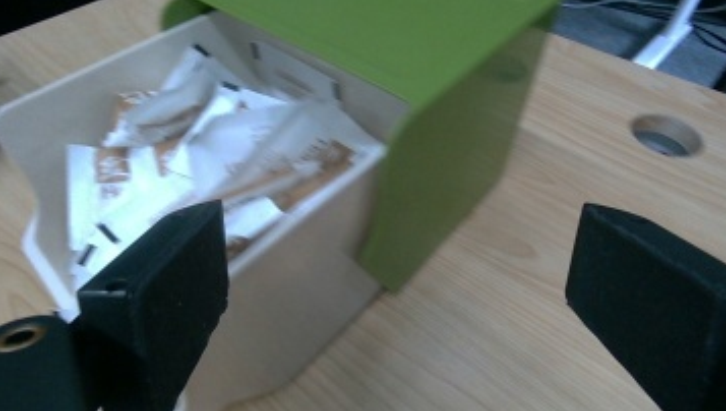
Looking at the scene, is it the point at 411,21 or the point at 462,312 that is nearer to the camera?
the point at 411,21

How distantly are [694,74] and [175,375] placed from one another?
1748 mm

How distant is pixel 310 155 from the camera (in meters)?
0.185

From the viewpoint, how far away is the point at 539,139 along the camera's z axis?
33.4 cm

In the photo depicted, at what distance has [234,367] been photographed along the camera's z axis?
0.163 metres

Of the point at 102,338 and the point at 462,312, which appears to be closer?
the point at 102,338

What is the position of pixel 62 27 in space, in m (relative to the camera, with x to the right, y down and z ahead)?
(-0.313, -0.185, 0.450)

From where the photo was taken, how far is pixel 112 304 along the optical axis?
0.060 m

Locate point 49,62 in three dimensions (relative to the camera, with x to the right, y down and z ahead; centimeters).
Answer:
(-29.5, -13.5, 40.7)

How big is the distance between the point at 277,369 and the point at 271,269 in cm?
7.6

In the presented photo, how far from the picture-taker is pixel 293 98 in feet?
0.802

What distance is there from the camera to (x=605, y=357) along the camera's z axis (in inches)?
8.86

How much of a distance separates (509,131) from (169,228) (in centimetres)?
22.1

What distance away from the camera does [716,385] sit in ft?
0.214

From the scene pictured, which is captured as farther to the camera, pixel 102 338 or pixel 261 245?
pixel 261 245

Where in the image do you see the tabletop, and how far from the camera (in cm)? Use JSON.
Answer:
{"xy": [668, 137], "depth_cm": 35.8}

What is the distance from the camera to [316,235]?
152mm

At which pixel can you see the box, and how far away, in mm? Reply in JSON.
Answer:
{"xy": [269, 269], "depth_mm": 142}

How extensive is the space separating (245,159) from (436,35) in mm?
96

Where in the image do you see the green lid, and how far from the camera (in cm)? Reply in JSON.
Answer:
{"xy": [401, 55], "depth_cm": 17.6}
